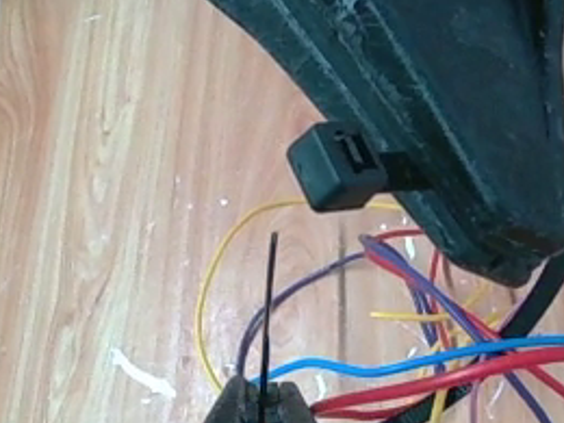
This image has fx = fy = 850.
- viewer distance to point (380, 77): 0.095 m.
- point (552, 185) z distance from camera: 0.096 m.
- range point (552, 185) to point (380, 77): 0.023 m.
- point (22, 133) distance to camera: 0.394 m.
- point (408, 339) observed depth: 0.275 m.
